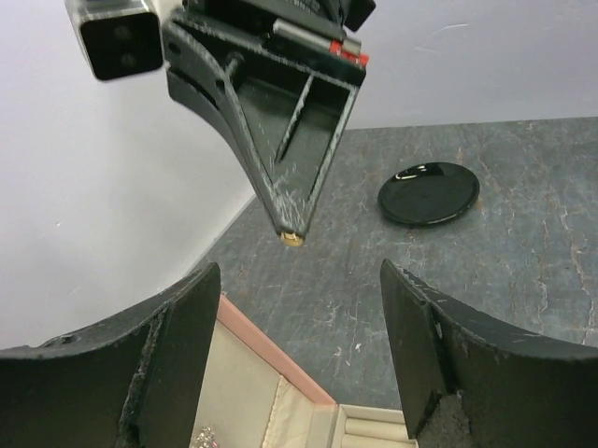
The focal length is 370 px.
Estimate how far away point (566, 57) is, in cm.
58.5
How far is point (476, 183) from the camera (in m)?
0.538
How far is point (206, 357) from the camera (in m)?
0.127
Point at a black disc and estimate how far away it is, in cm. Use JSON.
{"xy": [431, 193], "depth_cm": 56.3}
